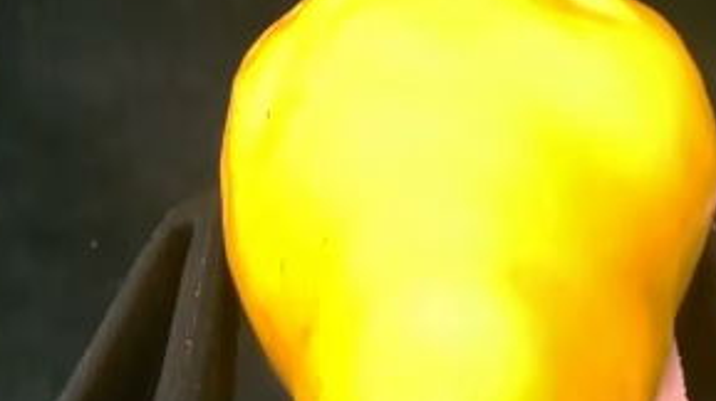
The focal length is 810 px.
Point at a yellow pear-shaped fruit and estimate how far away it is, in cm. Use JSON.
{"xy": [474, 159], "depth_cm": 8.5}
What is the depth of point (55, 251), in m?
0.203
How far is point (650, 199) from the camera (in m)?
0.093
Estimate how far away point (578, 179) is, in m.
0.087
